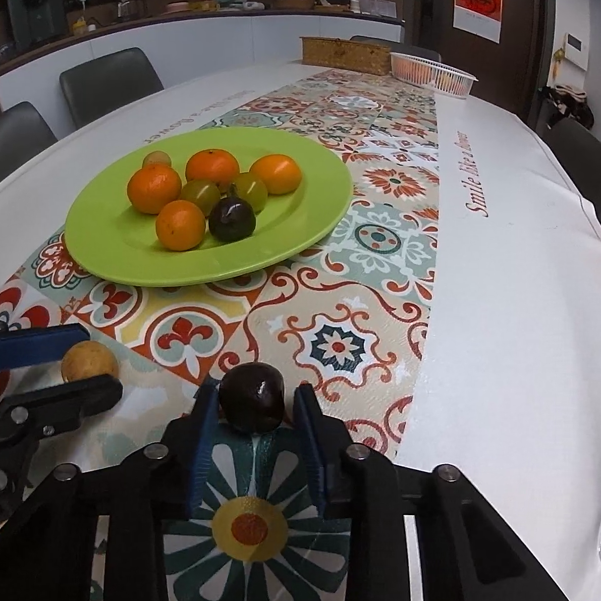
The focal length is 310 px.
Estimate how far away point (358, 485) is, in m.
0.069
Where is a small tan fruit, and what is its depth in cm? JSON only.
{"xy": [87, 358], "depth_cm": 12.2}
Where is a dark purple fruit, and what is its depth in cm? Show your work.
Location: (252, 388)
Opposite edges: (251, 362), (251, 433)
Apparent size = 433 - 362 = 71 px
Physical size ~ 2.8 cm
Depth = focal length * physical size / apparent size = 310 * 2.8 / 71 = 12.2 cm
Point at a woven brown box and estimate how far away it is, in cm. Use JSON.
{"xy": [365, 57], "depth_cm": 62.1}
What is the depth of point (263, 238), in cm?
17.6
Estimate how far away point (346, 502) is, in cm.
6.6
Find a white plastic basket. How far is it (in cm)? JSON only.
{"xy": [426, 73], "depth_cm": 55.2}
